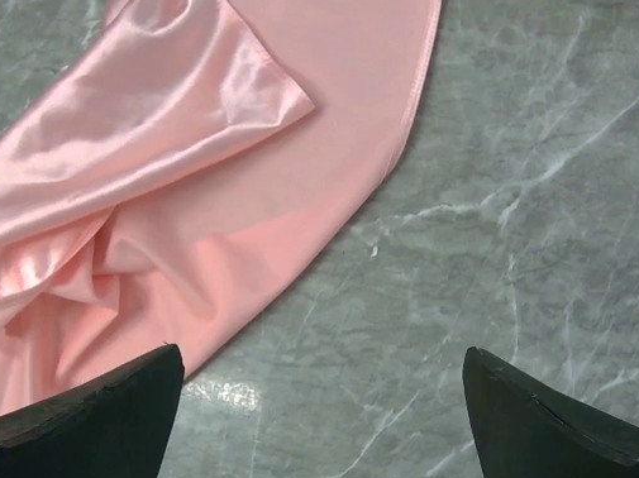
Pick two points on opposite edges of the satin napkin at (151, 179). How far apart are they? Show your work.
True size ≈ 19.3 cm
Edges: (49, 88), (278, 291)
Apparent size = √((278 − 49)² + (291 − 88)²) = 306 px
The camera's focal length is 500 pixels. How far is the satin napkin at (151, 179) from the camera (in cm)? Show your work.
Depth = focal length × true size ÷ apparent size = 500 × 19.3 ÷ 306 = 31.5 cm
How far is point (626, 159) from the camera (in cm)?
31.9
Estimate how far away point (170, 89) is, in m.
0.340
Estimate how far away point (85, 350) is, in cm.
37.1
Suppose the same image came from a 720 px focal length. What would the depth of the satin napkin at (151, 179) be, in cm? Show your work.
Depth = focal length × true size ÷ apparent size = 720 × 19.3 ÷ 306 = 45.4 cm
